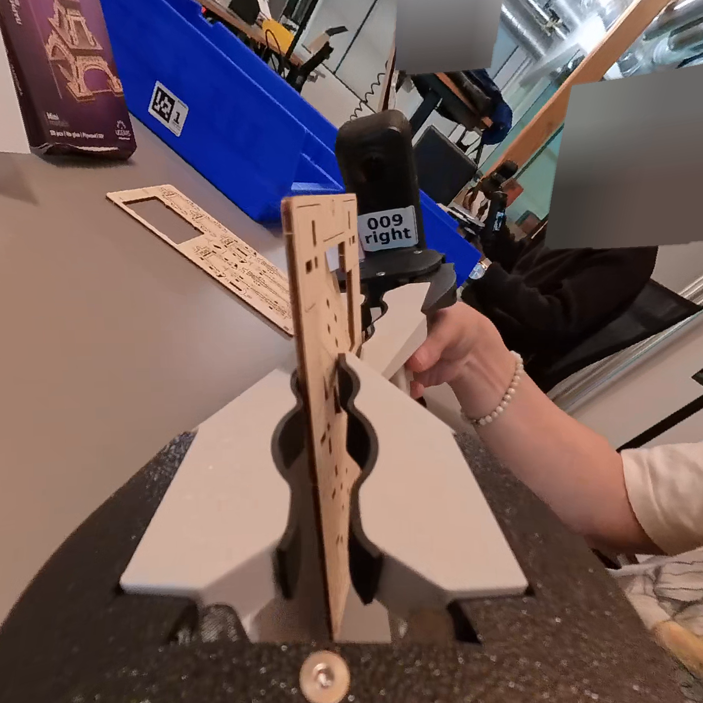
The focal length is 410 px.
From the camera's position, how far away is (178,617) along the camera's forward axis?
0.054 metres

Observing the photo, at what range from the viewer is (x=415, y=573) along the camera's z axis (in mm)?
63

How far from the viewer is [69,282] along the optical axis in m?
0.214

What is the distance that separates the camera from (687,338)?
3368mm

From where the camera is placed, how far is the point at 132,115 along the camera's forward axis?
17.51 inches

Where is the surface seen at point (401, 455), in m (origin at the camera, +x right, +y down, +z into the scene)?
(0.011, 0.024, 0.089)

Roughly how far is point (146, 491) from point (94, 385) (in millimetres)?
129

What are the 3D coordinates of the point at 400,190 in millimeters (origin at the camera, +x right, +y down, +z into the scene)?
(29, -98, 276)

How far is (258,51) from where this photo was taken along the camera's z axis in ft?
13.102

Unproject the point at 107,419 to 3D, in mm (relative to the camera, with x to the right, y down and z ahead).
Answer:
(-107, 31, 169)

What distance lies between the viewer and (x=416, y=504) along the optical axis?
0.250 ft

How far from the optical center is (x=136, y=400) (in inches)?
7.33

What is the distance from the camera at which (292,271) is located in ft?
0.351

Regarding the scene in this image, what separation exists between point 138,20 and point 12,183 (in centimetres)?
26.0

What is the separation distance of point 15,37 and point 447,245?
0.623 m
